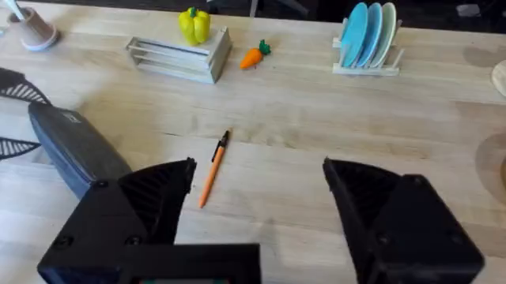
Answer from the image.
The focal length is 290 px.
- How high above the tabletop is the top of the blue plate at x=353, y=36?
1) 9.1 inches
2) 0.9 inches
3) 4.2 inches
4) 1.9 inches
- 3)
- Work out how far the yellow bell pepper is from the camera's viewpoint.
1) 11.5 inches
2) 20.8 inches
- 2)
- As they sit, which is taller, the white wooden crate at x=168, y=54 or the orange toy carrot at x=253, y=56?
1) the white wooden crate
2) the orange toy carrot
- 1)
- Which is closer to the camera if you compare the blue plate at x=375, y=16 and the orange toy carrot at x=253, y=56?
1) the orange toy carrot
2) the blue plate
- 2)
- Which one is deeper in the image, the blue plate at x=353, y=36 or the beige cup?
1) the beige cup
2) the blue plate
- 1)
